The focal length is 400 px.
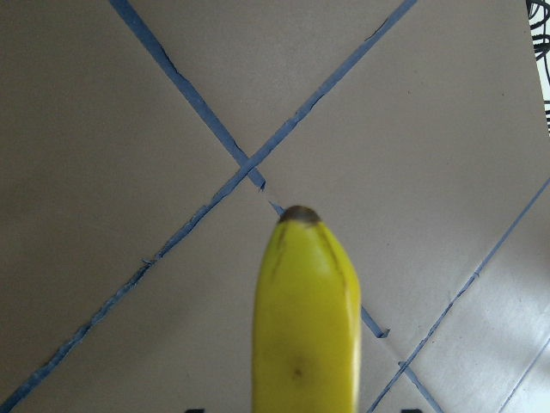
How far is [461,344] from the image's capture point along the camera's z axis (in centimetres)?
62.6

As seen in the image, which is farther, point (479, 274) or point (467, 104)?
point (479, 274)

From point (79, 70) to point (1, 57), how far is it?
0.135 feet

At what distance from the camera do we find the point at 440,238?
517 millimetres

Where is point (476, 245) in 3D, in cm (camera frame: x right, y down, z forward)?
(28.7, 5.3, 57.0)

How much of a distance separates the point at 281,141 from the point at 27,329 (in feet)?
0.780

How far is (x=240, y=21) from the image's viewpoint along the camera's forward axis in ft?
0.977

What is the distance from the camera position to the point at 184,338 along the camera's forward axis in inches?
13.70

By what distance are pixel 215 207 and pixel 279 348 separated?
220mm

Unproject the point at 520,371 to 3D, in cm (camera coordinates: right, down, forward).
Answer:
(48.9, 32.4, 79.3)

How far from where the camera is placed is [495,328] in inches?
26.64

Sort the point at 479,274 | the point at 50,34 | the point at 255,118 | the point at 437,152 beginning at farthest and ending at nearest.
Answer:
the point at 479,274 > the point at 437,152 > the point at 255,118 > the point at 50,34

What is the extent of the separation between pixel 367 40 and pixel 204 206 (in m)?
0.212

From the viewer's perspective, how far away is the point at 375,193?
428mm

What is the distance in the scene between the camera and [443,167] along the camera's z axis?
47.8cm

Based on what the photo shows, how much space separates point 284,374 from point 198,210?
0.716 ft

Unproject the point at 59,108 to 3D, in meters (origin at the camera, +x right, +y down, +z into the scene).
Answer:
(-0.136, -0.063, 0.251)

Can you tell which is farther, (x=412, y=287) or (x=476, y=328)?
(x=476, y=328)

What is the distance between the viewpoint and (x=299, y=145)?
14.08 inches

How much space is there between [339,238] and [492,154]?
26.6 centimetres

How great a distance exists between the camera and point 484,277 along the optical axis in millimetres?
608

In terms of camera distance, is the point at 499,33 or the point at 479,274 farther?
the point at 479,274

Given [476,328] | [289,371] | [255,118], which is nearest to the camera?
[289,371]
